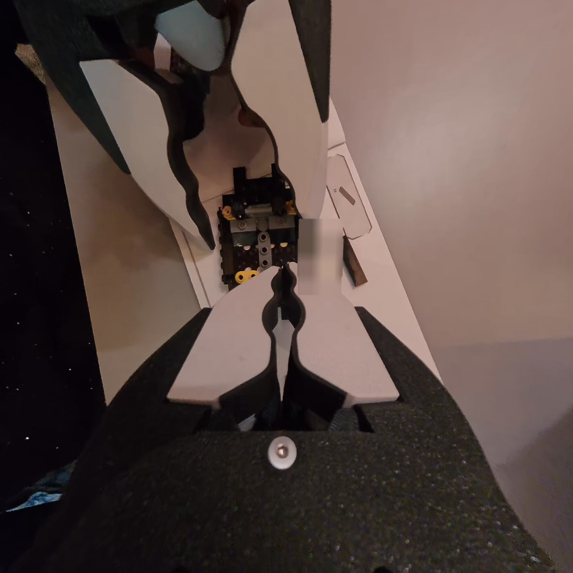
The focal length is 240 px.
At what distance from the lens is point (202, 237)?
0.460ft

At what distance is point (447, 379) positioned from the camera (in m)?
0.148

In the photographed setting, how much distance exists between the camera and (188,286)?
165 mm

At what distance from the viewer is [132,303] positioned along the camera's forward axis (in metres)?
0.169

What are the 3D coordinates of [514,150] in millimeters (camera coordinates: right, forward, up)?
(139, 147, 83)

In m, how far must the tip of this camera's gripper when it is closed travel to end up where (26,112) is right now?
0.241

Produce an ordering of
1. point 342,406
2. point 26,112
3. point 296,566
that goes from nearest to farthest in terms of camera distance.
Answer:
point 296,566, point 342,406, point 26,112

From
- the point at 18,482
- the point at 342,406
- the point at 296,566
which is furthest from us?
the point at 18,482

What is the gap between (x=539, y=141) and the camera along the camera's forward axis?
14.6 cm

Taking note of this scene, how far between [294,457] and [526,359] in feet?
0.562

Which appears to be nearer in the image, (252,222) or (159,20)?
(159,20)

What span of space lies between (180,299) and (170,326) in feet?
0.065

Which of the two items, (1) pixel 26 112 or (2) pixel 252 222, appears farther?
(1) pixel 26 112

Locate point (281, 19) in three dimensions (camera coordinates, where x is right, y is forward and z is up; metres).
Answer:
(-0.002, 0.080, 0.089)

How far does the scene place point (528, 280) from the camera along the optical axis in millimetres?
145

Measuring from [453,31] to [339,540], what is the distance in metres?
0.250

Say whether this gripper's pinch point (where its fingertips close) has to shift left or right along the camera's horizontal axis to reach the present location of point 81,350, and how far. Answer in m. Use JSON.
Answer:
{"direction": "left", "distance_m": 0.178}

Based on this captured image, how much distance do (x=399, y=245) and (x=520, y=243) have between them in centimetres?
7.0

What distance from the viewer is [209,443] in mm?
51

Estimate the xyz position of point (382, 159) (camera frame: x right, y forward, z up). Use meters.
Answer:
(0.062, 0.154, 0.081)

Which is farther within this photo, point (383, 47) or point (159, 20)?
point (383, 47)

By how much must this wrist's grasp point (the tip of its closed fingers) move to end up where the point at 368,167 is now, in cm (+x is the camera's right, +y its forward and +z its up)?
(5.4, 1.1, 6.7)

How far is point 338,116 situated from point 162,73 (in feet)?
0.339

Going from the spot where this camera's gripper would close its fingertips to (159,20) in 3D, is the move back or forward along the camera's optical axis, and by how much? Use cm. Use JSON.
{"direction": "back", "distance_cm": 5.3}

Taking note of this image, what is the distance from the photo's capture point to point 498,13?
14.9 centimetres

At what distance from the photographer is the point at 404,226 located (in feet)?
0.500
